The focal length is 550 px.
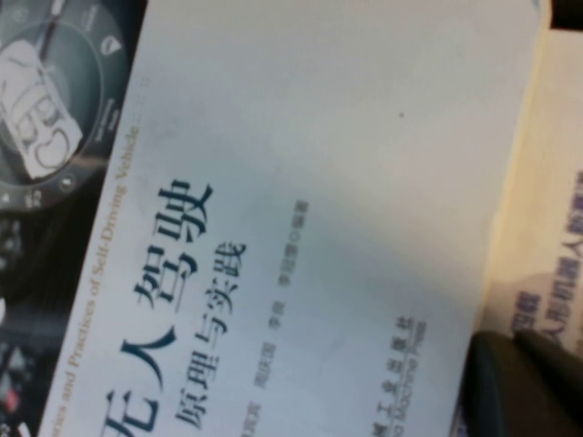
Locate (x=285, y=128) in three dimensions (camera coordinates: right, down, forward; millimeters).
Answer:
(-1, -25, 137)

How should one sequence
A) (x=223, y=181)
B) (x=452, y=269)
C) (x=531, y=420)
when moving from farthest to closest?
(x=223, y=181) → (x=452, y=269) → (x=531, y=420)

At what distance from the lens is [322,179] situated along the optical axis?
13.3 centimetres

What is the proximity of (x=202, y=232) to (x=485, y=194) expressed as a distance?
0.226ft

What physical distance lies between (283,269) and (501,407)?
0.059 metres

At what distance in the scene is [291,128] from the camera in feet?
0.448

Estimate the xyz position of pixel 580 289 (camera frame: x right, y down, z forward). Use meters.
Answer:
(0.062, 0.013, 0.119)

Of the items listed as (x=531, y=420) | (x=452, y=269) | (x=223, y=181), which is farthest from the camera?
(x=223, y=181)

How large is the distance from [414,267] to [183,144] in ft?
0.224

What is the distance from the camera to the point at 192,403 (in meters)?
0.137

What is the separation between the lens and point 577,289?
11.9 cm

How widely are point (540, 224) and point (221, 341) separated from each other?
7.9 cm

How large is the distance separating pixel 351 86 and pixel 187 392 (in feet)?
0.279

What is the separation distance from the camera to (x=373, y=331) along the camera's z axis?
124mm

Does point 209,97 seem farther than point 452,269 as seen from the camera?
Yes

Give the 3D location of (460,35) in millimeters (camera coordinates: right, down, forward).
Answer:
(39, -44, 127)

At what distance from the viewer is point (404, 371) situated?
0.121 meters

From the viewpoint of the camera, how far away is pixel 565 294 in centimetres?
12.0

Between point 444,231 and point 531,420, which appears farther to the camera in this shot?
point 444,231

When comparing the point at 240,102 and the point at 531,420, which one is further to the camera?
the point at 240,102

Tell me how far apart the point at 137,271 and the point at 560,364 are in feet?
0.334

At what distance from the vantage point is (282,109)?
0.452ft

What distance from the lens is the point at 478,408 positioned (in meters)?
0.109
